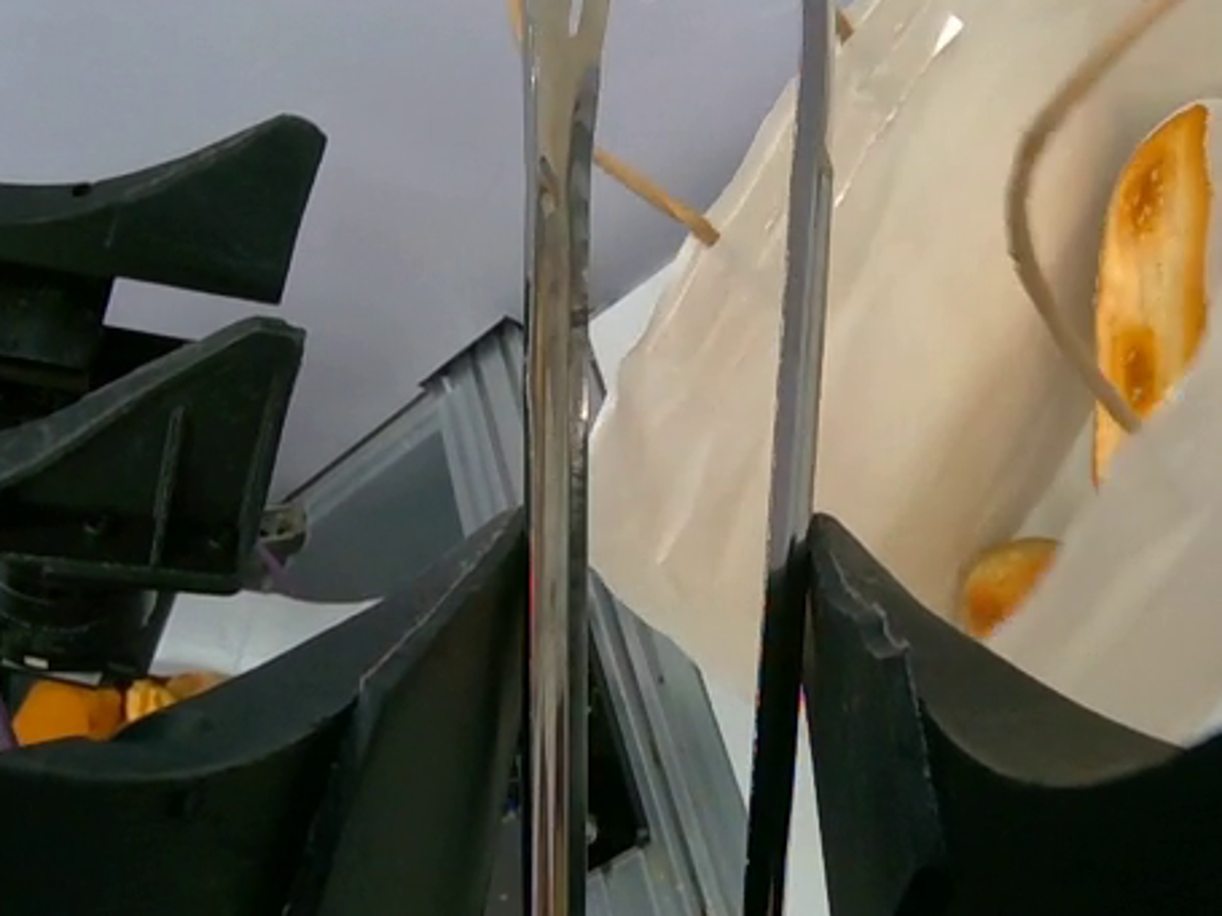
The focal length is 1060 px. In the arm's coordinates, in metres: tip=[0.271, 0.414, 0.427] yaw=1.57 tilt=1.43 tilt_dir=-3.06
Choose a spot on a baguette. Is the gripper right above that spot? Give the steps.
Baguette: pixel (1185, 200)
Where the gripper would land: (1178, 861)
Gap right in the image ≈ 0.074 m
Gap up in the image ≈ 0.211 m
Image right, in the arm's axes = (cos(yaw), sin(yaw)) = (cos(1.57), sin(1.57)) = (0.001, 1.000)
Image up, in the arm's axes = (-sin(yaw), cos(yaw)) = (-1.000, 0.001)
Move = gap right · image right + gap up · image up = 0.074 · (0.001, 1.000) + 0.211 · (-1.000, 0.001) = (-0.211, 0.074) m
Target = tip + move = (0.271, 0.414) + (-0.211, 0.074) = (0.060, 0.488) m
Distance to move = √((-0.211)² + 0.074²) = 0.224 m
Lined up (within 0.02 m)? 0.224 ≥ 0.02, so no
